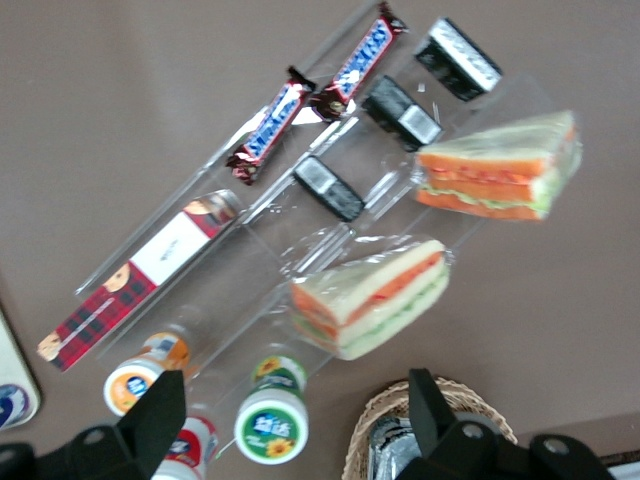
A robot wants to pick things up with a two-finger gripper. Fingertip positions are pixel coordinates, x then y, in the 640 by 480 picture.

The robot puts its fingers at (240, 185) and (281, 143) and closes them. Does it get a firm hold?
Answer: No

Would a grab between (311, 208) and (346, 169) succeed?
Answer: Yes

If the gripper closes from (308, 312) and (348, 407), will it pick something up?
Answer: No

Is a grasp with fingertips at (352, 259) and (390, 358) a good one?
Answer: Yes

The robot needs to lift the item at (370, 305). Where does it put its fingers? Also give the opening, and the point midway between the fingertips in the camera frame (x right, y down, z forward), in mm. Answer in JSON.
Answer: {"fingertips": [[354, 257], [388, 360]], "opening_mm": 84, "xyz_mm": [35, 51, 284]}

